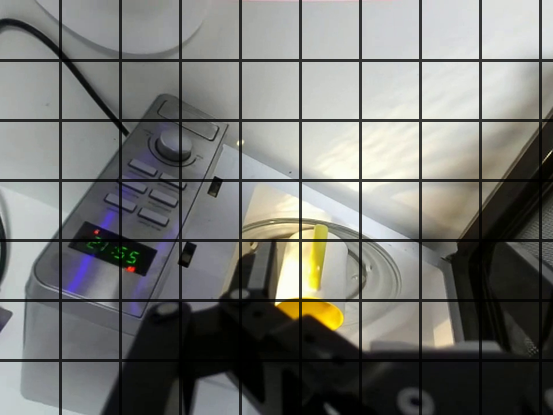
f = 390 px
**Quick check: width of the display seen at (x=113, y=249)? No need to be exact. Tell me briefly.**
Maybe 2cm.

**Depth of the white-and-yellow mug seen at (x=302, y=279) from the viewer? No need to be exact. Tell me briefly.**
The camera is 44cm from the white-and-yellow mug seen at (x=302, y=279).

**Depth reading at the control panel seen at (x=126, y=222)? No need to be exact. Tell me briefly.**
31cm.

